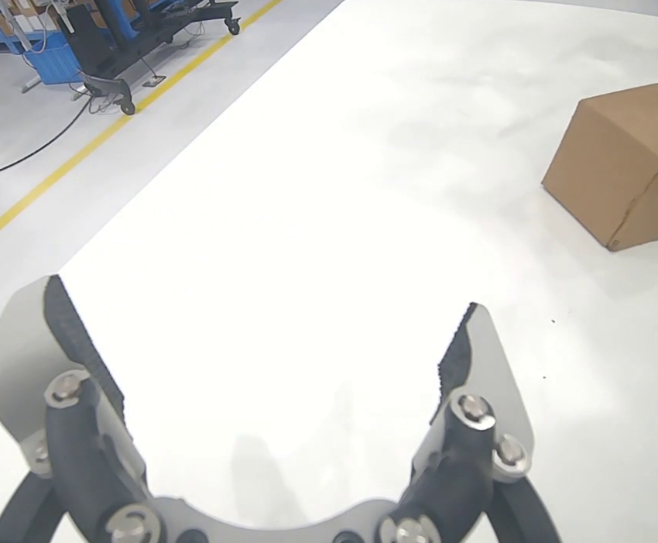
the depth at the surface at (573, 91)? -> 0.450 m
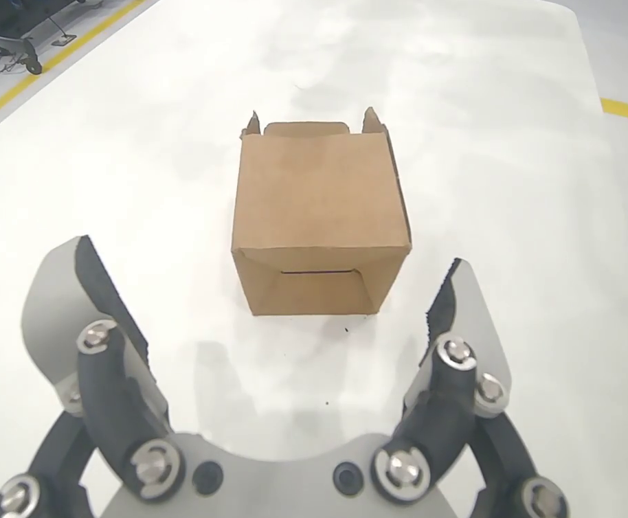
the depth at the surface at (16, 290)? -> 0.213 m
